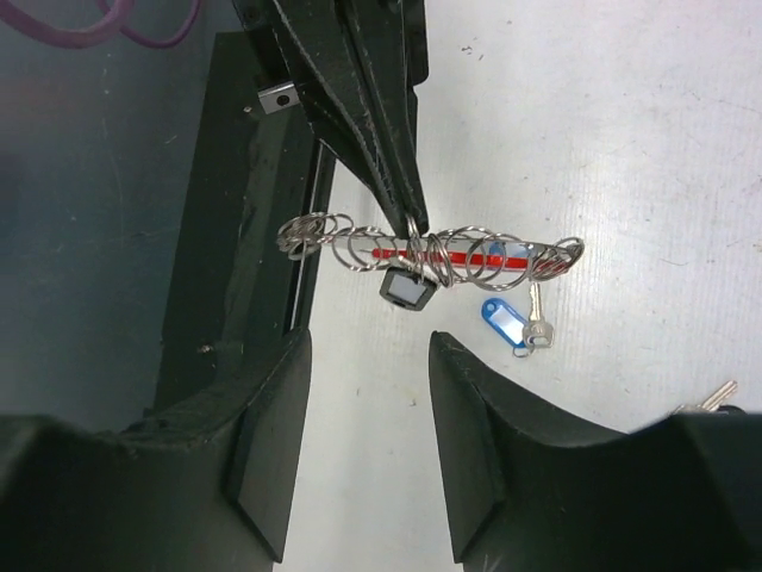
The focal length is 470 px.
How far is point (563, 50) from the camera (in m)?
0.396
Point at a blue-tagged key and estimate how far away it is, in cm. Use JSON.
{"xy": [510, 322], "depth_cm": 38.1}
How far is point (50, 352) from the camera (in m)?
0.505
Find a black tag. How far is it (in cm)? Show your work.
Pixel: (405, 287)
Opposite edges: (384, 278), (428, 300)
Apparent span = sqrt((428 - 384)^2 + (300 - 278)^2) = 49 px
Physical span ≈ 2.0 cm
Distance = focal length * physical span / apparent span = 470 * 2.0 / 49 = 19.2 cm
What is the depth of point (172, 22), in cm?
51.4
